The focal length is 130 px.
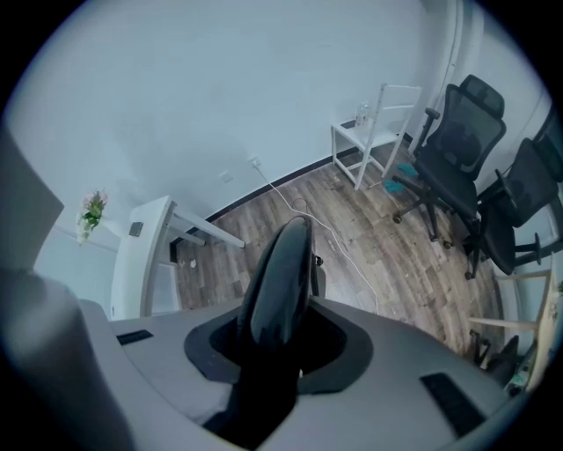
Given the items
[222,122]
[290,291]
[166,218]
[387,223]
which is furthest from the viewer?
[387,223]

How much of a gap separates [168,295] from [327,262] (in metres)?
1.647

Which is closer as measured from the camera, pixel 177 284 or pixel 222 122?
pixel 222 122

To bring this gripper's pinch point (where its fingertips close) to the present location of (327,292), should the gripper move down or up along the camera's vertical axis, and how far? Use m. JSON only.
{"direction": "down", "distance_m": 0.398}

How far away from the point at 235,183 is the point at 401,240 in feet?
4.799

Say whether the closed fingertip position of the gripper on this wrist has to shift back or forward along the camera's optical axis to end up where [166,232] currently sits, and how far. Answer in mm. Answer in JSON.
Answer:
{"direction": "forward", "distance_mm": 392}

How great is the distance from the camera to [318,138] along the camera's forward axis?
97.3cm

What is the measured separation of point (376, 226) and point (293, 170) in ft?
2.913

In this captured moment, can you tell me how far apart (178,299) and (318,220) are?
1689 millimetres

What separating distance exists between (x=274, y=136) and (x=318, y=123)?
36.5cm

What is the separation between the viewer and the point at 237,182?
109.4cm

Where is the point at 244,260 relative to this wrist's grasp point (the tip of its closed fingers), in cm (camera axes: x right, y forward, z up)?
(-30.9, 101.6, -22.0)

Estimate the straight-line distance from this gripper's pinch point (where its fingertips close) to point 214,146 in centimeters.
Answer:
99.0

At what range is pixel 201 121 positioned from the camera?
1.907 feet

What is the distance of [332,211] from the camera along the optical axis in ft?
3.493

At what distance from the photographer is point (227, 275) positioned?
3.667ft

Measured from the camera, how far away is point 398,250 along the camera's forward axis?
0.819 meters

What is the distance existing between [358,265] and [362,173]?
70.4 cm

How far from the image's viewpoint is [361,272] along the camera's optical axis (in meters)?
0.849

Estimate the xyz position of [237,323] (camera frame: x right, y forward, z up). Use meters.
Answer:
(-0.025, 0.064, -0.054)

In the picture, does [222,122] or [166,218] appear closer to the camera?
[166,218]

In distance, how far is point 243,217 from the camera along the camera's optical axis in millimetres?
1283

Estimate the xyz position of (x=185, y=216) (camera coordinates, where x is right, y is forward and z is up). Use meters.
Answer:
(-0.498, 0.601, 0.067)

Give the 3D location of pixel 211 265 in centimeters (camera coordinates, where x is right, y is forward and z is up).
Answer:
(-68.3, 119.4, -35.9)

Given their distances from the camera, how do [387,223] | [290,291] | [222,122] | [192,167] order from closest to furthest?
[290,291]
[222,122]
[192,167]
[387,223]

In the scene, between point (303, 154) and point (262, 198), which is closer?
point (303, 154)

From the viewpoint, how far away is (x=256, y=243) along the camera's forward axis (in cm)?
114.8
